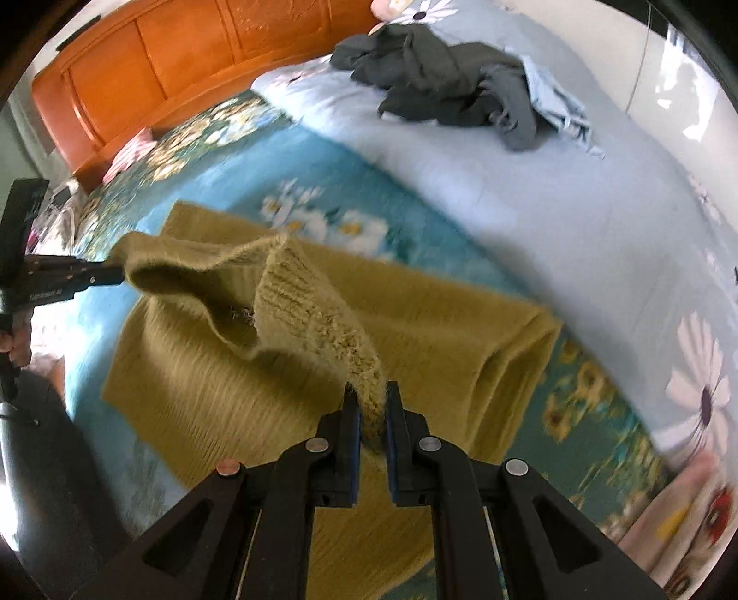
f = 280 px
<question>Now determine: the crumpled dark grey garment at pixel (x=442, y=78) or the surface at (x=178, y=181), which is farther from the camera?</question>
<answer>surface at (x=178, y=181)</answer>
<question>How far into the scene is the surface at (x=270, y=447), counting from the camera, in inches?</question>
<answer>6.8</answer>
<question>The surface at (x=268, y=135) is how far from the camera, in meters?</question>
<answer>0.499</answer>
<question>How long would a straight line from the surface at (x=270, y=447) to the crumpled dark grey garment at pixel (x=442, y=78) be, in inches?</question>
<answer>20.7</answer>
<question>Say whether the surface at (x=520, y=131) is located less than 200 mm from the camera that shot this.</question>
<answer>Nope.</answer>
